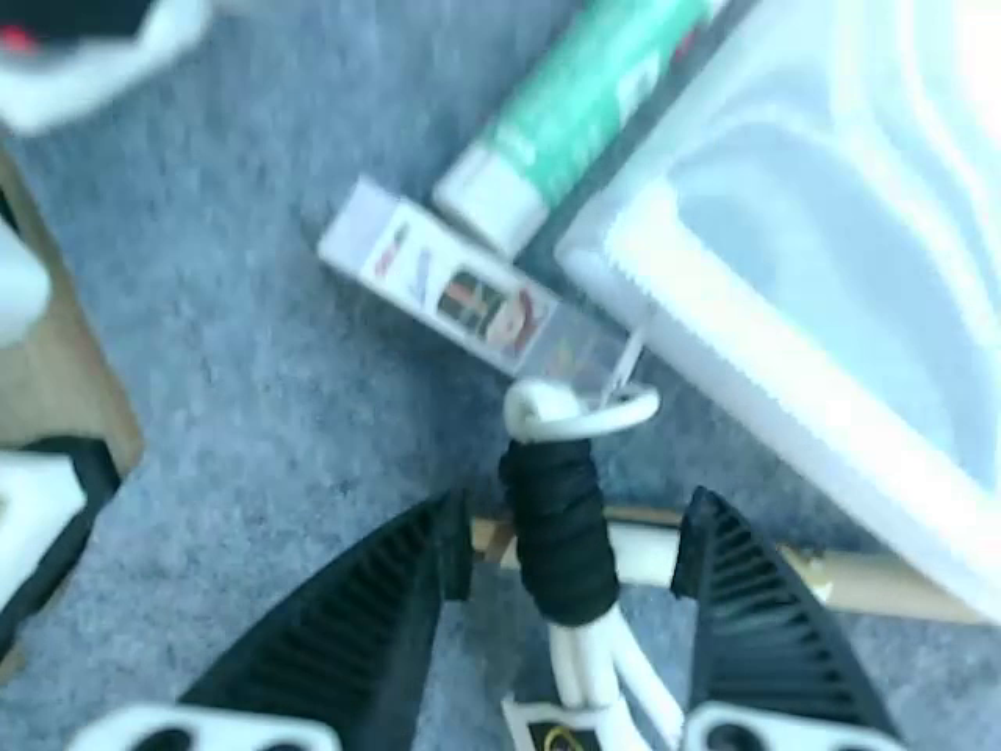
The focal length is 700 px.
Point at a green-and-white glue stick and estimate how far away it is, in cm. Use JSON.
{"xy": [579, 110], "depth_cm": 13.6}
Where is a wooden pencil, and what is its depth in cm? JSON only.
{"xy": [876, 587], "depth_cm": 14.1}
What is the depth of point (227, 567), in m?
0.14
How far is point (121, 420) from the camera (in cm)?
14.0
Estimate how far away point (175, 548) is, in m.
0.14
